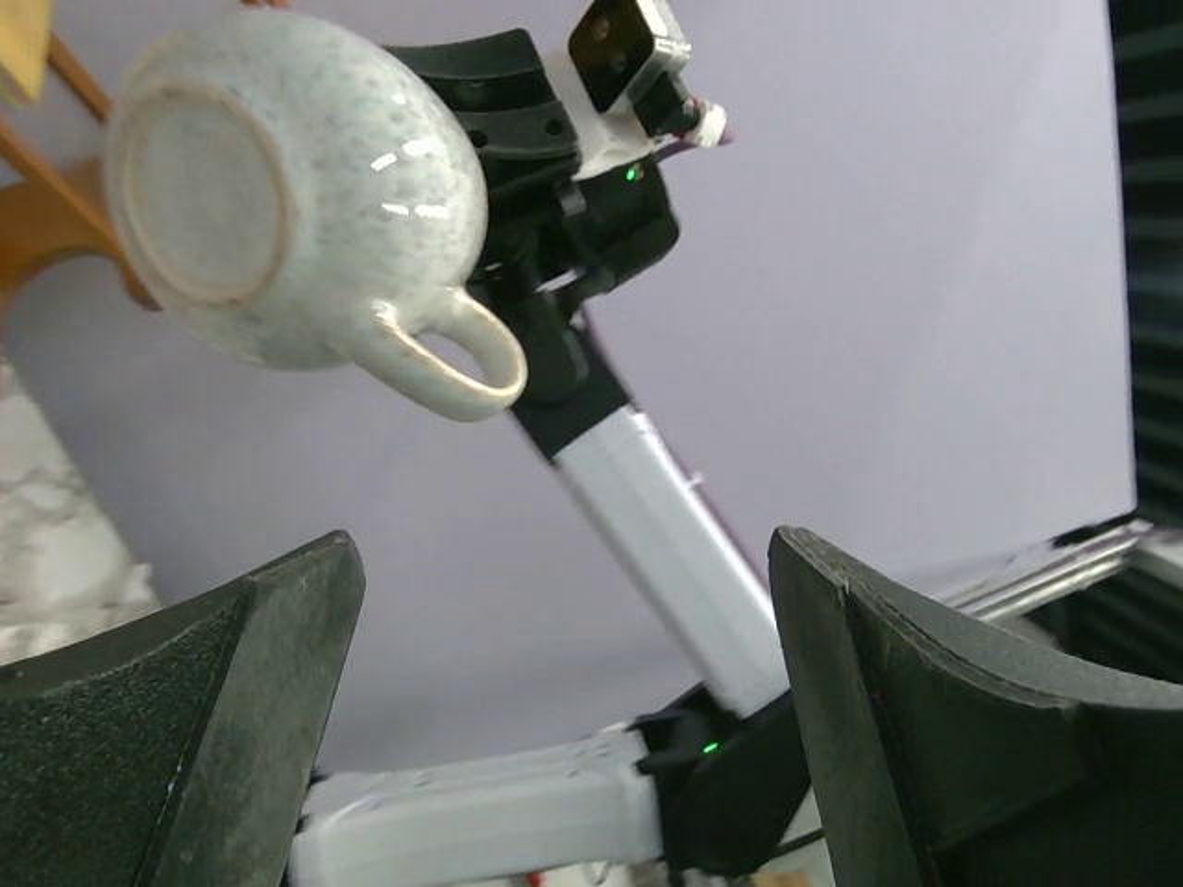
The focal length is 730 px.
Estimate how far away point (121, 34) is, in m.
0.506
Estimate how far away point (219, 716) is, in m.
0.092
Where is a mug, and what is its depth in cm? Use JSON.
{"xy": [298, 202], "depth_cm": 17.0}
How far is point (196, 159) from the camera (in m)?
0.172
